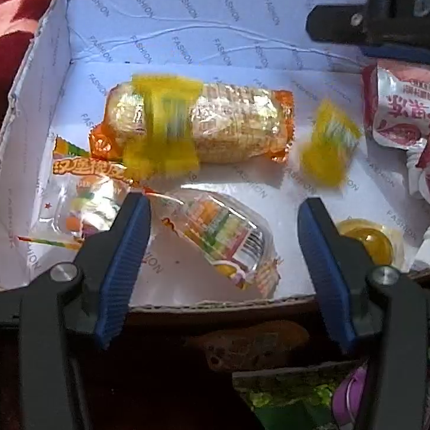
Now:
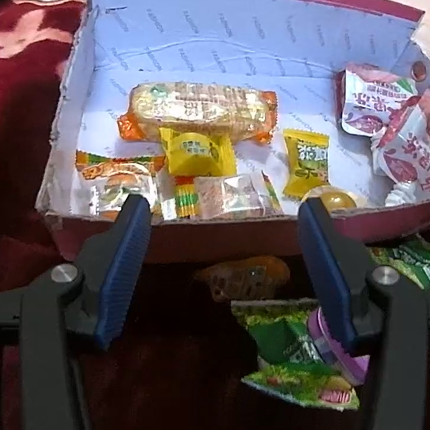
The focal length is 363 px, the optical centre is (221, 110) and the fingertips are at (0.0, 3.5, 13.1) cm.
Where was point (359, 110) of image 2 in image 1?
[393, 117]
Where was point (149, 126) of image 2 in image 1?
[130, 141]
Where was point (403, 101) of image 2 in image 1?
out of view
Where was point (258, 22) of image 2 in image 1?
[272, 4]
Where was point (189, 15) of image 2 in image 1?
out of view
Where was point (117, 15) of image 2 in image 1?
out of view
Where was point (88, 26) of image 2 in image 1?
[58, 11]
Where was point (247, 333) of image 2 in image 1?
[253, 415]
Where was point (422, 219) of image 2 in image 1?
out of view
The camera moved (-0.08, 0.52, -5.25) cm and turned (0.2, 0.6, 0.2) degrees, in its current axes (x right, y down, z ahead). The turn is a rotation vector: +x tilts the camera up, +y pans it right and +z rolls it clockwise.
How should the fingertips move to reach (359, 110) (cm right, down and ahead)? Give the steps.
Same point in image 1: (393, 117)
Lens distortion: too large to triangulate
Estimated depth ≈ 25.4 cm
Right of the camera ≈ 10.2 cm
Down from the camera ≈ 0.0 cm
From the fingertips = (right, down, depth) - fingertips = (10.2, 0.0, 25.4) - (0.0, 3.5, 13.1) = (10.2, -3.5, 12.3) cm
If I closed now, would that point be between the fingertips? no
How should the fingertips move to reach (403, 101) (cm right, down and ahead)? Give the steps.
Same point in image 1: out of view, so can't triangulate
Estimated depth ≈ 26.0 cm
Right of the camera ≈ 14.4 cm
Down from the camera ≈ -0.7 cm
From the fingertips = (right, down, depth) - fingertips = (14.4, -0.7, 26.0) - (0.0, 3.5, 13.1) = (14.4, -4.2, 12.9) cm
If I closed now, would that point be between the fingertips? no
